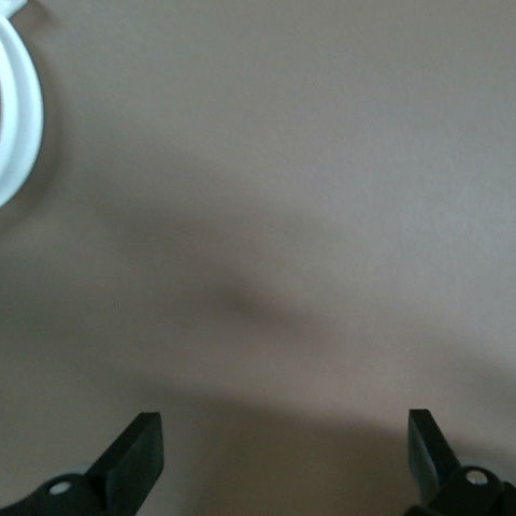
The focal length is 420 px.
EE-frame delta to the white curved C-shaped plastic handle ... 0.16 metres left, 0.13 metres up, 0.09 metres forward.
